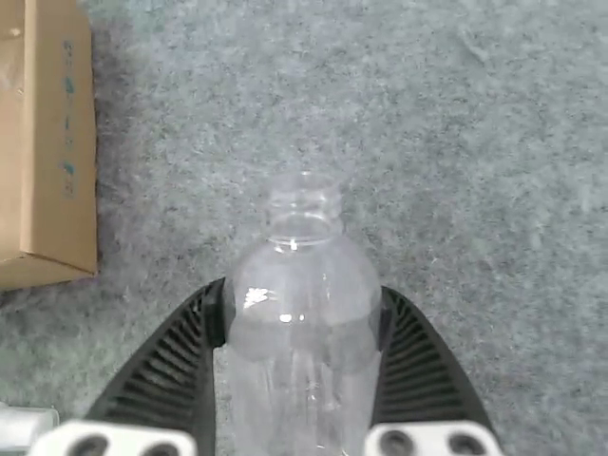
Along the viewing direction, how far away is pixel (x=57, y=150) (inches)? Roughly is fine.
I'd estimate 8 in.
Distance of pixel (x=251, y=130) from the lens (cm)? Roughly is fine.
24 cm.
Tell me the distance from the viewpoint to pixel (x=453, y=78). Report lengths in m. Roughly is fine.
0.25 m from the camera.
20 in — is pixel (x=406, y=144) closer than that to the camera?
Yes
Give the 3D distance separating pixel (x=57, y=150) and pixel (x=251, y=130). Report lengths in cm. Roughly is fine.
Roughly 10 cm.
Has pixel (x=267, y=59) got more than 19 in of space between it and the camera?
No
